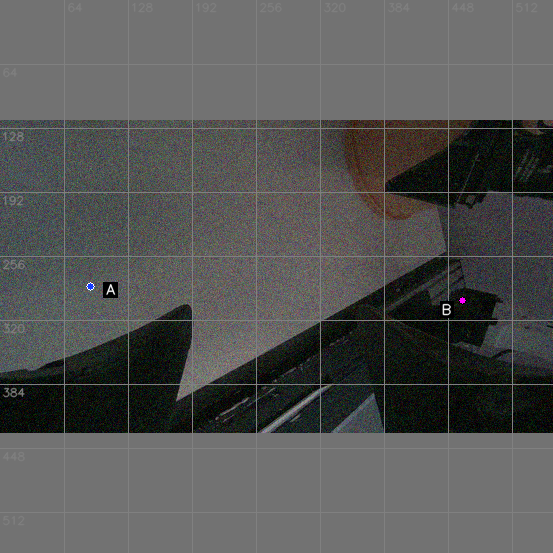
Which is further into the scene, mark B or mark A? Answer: mark B
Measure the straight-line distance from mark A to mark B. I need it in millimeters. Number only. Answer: 525
